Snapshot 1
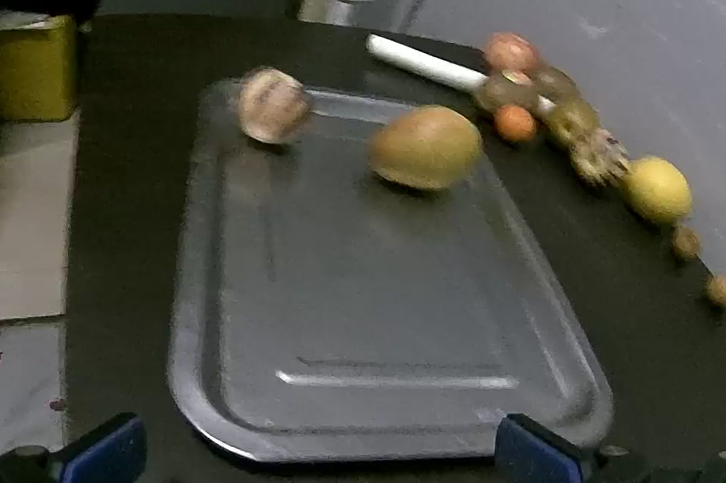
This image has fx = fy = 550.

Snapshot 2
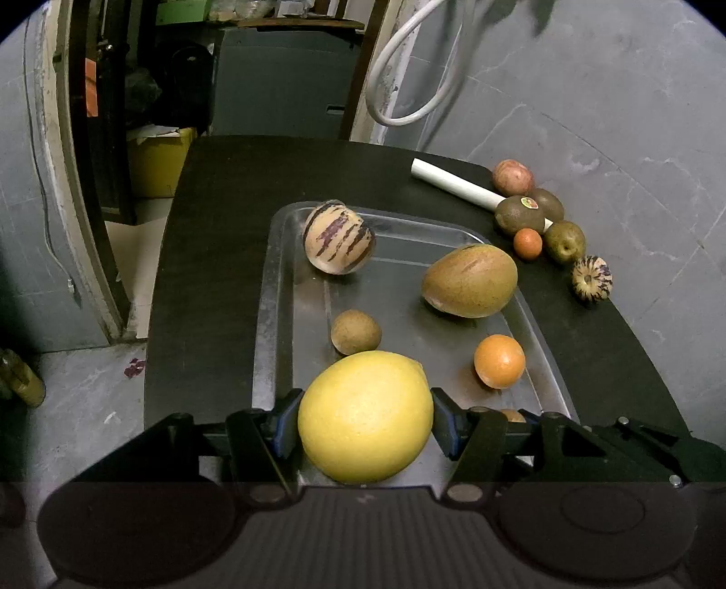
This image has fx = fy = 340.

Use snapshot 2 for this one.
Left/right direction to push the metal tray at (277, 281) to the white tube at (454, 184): right.
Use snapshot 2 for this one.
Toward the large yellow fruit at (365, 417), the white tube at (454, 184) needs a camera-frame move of 10.3 cm left, 19.3 cm down and 26.3 cm back.
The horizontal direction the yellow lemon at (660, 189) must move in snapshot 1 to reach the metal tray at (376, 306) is left.
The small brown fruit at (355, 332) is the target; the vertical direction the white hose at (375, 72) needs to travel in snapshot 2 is down.
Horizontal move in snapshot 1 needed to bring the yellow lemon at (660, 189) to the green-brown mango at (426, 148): left.
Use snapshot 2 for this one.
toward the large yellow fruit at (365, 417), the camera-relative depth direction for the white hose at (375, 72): closer
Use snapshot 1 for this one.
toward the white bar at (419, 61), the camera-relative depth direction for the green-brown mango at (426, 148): farther
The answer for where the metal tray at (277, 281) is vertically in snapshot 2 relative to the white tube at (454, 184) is down.
